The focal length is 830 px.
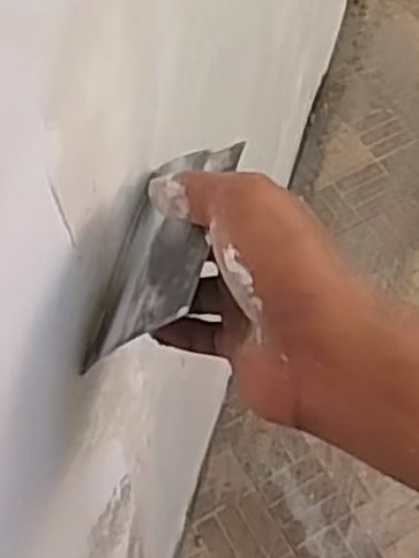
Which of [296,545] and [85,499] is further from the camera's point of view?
[296,545]

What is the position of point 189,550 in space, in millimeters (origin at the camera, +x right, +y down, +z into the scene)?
(-16, 239, 752)

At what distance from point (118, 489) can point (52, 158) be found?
26.4cm

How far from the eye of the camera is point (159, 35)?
0.374 meters

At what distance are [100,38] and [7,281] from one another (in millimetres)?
100

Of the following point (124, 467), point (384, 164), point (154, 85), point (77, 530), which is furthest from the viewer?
point (384, 164)

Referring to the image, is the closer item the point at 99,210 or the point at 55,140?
the point at 55,140

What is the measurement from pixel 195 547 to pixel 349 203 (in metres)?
0.410

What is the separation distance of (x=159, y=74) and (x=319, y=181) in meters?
0.583

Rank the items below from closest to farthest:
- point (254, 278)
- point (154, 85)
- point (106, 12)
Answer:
point (254, 278) → point (106, 12) → point (154, 85)

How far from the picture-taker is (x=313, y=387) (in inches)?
11.26

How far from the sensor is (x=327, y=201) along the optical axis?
93.7 centimetres

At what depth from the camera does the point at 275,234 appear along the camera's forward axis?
0.285 meters

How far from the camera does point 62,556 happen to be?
0.429 metres

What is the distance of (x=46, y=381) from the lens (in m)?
0.346

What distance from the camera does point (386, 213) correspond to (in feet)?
3.054

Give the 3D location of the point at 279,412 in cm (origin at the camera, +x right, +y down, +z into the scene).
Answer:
(2.5, 4.7, 29.7)

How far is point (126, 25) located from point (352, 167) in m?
0.662

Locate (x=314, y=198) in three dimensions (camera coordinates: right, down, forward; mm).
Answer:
(120, -92, 936)

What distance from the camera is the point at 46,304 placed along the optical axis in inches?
12.87

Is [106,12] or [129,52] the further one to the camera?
[129,52]

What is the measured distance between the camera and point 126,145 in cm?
37.1

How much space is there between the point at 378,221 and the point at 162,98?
566 mm
